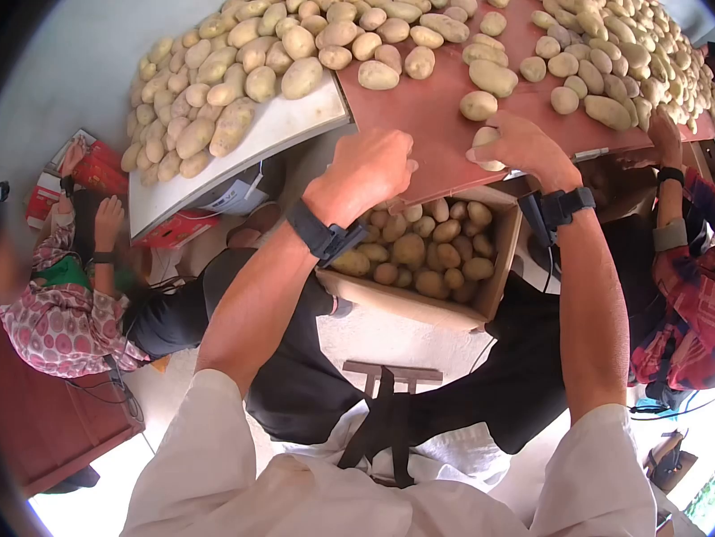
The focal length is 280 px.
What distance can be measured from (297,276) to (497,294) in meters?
0.442

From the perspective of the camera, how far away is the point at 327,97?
417 mm

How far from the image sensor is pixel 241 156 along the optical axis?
1.444 ft

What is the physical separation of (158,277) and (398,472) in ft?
3.605

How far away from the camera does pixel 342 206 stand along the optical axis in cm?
24.1

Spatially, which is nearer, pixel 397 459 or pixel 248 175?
pixel 397 459

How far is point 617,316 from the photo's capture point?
17.4 cm

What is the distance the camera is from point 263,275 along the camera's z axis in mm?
250

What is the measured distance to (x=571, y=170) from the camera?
20.8 centimetres

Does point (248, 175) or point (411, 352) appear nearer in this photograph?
point (248, 175)

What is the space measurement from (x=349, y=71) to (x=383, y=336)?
698mm

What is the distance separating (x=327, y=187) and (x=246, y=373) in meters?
0.217

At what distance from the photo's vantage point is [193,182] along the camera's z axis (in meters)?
0.453

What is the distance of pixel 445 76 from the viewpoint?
0.372m

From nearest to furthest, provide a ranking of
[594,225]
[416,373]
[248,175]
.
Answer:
1. [594,225]
2. [248,175]
3. [416,373]

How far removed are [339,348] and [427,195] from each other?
0.604m

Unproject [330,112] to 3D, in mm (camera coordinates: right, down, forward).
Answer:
(-50, -267, 417)

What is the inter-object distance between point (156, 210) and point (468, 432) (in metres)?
0.729

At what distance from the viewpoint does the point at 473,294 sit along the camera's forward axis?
67.5cm

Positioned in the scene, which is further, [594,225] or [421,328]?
[421,328]

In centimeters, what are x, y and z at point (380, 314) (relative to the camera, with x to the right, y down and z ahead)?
(6.7, 13.7, 80.3)

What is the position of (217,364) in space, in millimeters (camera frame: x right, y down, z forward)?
(-150, 100, 252)

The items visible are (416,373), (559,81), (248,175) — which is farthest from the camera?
(416,373)
